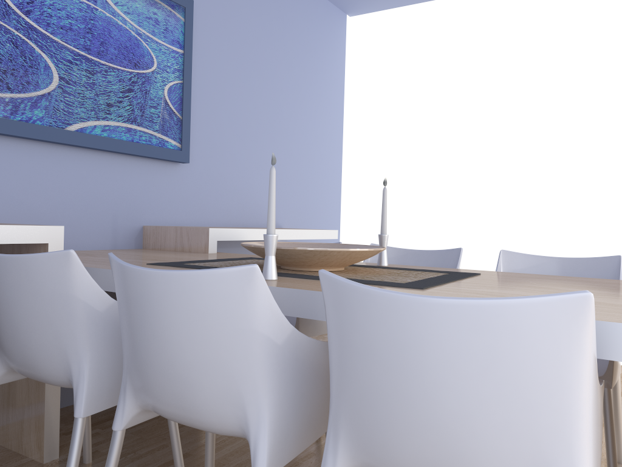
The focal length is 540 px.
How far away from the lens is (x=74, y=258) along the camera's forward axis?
1.34 metres

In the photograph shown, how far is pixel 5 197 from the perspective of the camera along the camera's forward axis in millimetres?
2214

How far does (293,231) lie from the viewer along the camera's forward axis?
3217 millimetres

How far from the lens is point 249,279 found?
1.04 m

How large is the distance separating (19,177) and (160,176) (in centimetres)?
78

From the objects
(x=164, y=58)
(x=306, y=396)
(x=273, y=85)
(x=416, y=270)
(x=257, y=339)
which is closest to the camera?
(x=257, y=339)

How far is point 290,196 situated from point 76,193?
179cm

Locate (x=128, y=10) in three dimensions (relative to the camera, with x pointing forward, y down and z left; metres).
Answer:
(2.62, -1.09, 0.89)

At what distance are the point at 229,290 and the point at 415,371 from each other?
400 mm

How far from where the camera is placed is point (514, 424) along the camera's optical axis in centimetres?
79

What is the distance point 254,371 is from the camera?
3.54ft

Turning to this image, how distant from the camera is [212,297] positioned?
41.7 inches

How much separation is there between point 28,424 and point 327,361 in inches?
51.7

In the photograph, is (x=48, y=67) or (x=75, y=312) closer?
(x=75, y=312)

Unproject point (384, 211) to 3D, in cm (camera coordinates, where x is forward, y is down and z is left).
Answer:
(211, -8, -29)

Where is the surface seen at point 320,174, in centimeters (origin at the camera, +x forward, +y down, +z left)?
(437, -48, -8)

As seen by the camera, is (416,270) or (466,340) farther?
(416,270)

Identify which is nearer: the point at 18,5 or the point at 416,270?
the point at 416,270

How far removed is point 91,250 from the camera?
2524mm

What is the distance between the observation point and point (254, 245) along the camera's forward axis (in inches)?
66.2

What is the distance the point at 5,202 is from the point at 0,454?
0.97m

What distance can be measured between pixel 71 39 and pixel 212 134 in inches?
40.6

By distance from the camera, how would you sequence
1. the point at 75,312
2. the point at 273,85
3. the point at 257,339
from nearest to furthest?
1. the point at 257,339
2. the point at 75,312
3. the point at 273,85
